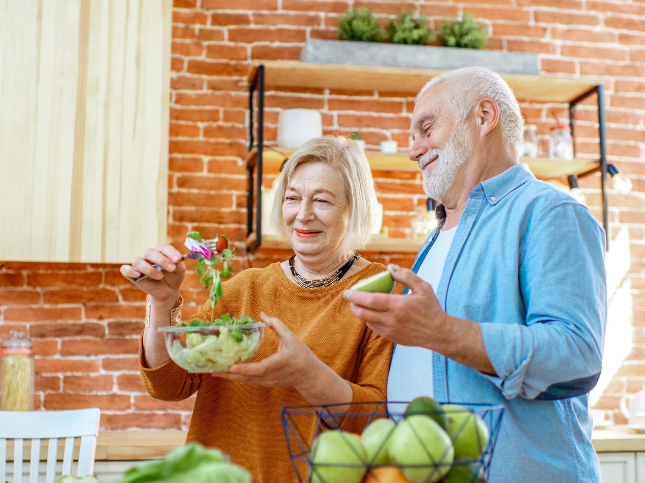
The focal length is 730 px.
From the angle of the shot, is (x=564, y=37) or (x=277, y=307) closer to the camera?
(x=277, y=307)

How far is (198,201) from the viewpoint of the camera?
9.85 ft

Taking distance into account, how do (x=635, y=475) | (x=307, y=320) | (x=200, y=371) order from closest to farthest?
1. (x=200, y=371)
2. (x=307, y=320)
3. (x=635, y=475)

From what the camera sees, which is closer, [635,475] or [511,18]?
[635,475]

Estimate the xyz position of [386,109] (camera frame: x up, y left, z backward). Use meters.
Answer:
(0.58, -0.28, -3.18)

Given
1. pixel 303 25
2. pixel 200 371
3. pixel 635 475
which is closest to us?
pixel 200 371

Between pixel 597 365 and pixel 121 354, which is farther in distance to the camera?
pixel 121 354

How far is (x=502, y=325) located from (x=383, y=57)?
2095mm

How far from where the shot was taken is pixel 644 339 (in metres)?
3.23

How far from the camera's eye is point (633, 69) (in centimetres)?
339

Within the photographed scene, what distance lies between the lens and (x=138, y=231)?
259cm

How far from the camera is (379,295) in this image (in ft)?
3.12

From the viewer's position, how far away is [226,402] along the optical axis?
61.1 inches

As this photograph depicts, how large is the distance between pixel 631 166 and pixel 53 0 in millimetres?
2533

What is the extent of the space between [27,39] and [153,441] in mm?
1482

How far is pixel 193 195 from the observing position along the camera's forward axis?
3.00 metres

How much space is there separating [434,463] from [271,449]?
879 millimetres

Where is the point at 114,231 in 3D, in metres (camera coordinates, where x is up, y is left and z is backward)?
(0.04, 0.74, -2.58)

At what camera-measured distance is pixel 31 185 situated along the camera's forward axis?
8.32 feet

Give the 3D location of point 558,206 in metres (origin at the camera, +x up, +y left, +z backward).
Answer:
(0.06, -0.39, -1.22)

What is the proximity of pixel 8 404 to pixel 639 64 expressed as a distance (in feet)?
10.00

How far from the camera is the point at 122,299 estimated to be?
2914mm

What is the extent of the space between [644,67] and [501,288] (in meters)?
2.63
